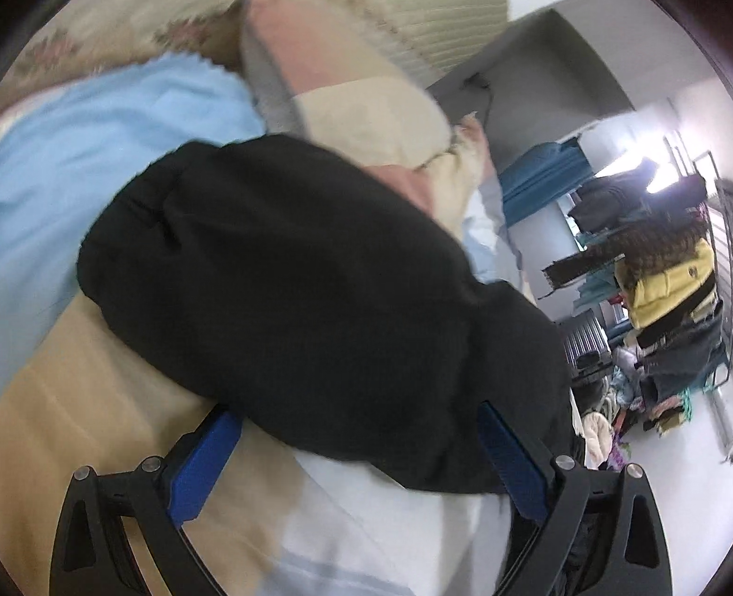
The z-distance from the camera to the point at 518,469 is 7 centimeters.
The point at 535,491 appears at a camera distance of 6 centimeters.
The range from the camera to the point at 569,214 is 137 centimeters.
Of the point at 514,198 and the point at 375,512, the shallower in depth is the point at 375,512.
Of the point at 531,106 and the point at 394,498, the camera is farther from the point at 531,106.
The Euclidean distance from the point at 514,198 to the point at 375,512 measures 214 centimeters.
